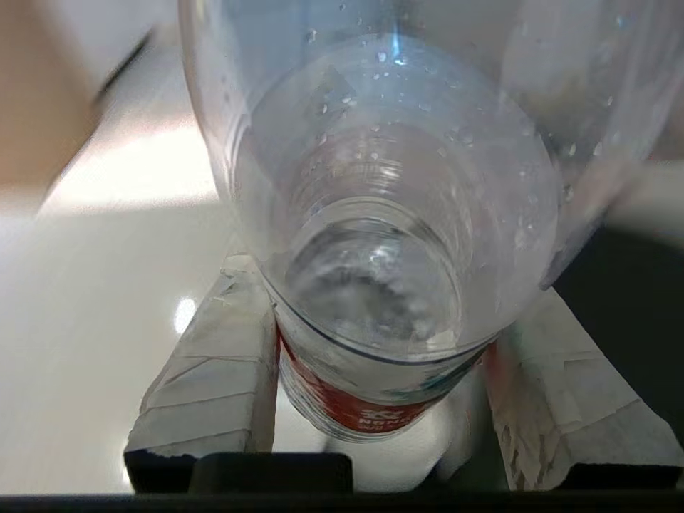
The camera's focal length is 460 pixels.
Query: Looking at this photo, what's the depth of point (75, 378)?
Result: about 0.452 meters
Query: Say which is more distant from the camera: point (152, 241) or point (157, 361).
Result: point (152, 241)
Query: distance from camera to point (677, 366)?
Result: about 0.409 meters
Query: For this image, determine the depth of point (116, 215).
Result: about 0.633 meters
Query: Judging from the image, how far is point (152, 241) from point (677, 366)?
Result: about 0.584 meters
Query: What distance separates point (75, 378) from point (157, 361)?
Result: about 0.083 meters
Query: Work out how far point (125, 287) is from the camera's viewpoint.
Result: about 0.533 meters
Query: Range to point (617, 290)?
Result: about 0.470 meters
